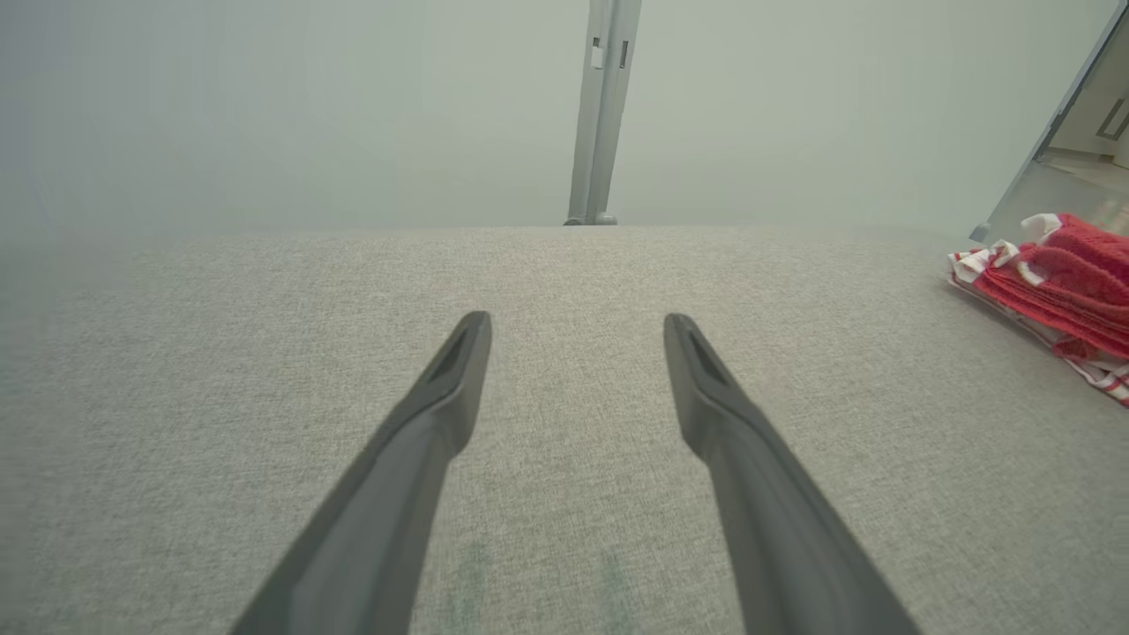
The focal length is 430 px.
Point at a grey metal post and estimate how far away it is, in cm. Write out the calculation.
Location: (604, 107)
Edges: (579, 110), (623, 115)
Size in pixels = √((623 - 579)² + (115 - 110)²) = 44 px
Physical size ≈ 6.9 cm
Distance = focal length · physical size / size in pixels = 430 · 6.9 / 44 = 67.4 cm
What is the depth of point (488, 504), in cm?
16.2
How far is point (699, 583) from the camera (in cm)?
14.7
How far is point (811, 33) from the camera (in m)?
0.650
